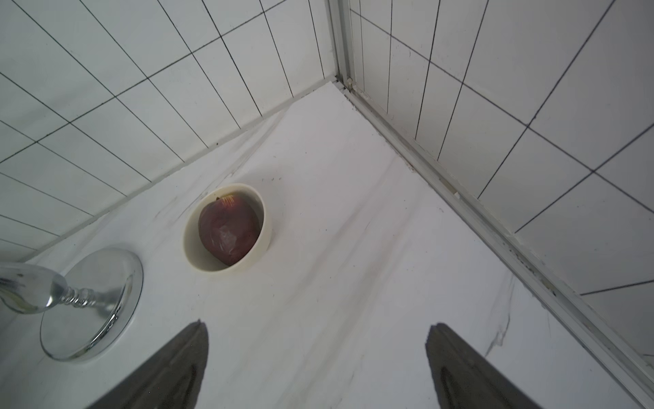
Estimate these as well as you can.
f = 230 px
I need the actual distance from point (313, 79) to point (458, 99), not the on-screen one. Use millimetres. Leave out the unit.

286

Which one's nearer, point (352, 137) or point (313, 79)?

point (352, 137)

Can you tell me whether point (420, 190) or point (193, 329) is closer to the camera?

point (193, 329)

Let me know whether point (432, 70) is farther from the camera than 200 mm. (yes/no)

yes

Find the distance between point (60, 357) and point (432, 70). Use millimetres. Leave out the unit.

614

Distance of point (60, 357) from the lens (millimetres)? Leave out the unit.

307

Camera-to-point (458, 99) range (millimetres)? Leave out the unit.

286

